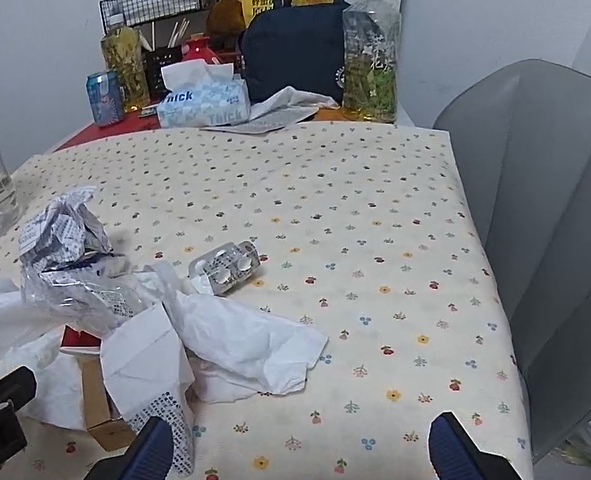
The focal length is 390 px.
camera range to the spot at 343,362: 22 cm
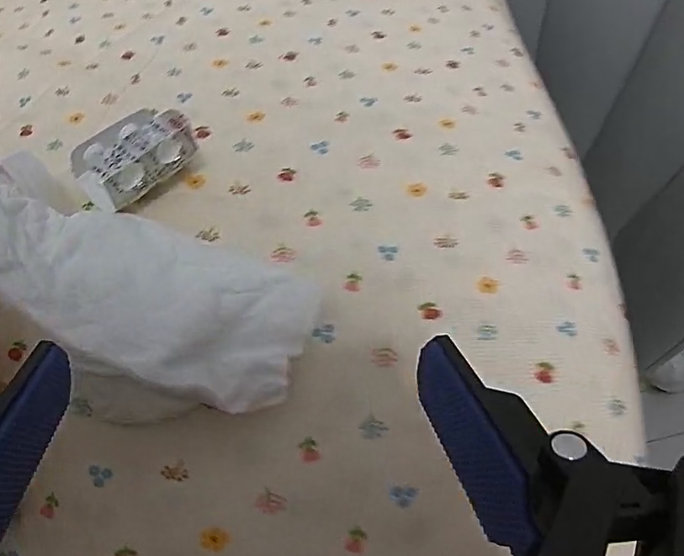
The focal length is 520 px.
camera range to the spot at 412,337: 17 cm
